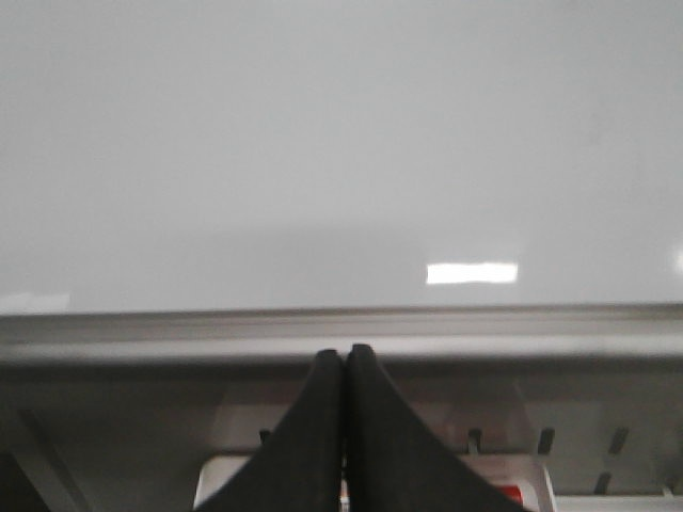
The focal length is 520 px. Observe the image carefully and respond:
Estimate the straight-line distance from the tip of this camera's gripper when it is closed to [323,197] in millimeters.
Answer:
100

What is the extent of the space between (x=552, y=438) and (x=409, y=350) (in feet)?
0.494

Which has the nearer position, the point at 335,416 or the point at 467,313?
the point at 335,416

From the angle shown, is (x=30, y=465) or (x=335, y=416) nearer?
(x=335, y=416)

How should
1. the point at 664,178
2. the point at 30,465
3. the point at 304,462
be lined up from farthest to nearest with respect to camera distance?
the point at 30,465
the point at 664,178
the point at 304,462

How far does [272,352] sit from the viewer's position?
201mm

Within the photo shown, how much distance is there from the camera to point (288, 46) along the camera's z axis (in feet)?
0.674

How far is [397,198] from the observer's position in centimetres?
20.1

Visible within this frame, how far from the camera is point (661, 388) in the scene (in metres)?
0.213

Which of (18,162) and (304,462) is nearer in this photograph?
(304,462)

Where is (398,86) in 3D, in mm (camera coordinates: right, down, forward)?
(20, -61, 202)

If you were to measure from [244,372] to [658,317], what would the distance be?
0.516 ft

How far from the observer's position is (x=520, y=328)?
0.645ft

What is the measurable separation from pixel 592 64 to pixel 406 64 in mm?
69

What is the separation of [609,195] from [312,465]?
16.8 centimetres

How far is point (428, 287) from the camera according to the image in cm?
20.0

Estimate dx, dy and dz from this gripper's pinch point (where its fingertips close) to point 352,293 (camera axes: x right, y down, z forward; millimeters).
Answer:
(2, -13, 85)

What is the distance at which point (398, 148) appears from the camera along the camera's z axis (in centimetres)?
20.2

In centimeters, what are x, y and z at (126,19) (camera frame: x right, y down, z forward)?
(-8.8, -9.0, 21.0)

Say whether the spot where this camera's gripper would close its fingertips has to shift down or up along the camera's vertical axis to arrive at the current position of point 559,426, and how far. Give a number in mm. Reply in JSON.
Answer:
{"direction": "down", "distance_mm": 68}

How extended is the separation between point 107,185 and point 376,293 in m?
0.115

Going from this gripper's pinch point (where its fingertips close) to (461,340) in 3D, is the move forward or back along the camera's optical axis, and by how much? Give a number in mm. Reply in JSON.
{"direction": "forward", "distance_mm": 81}

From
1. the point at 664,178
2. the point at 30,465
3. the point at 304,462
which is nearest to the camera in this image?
the point at 304,462

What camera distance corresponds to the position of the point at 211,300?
8.08 inches

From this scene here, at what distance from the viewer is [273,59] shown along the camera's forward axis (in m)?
0.206

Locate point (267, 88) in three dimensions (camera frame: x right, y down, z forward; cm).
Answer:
(-3.1, -6.2, 20.6)

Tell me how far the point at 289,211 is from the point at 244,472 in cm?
14.1
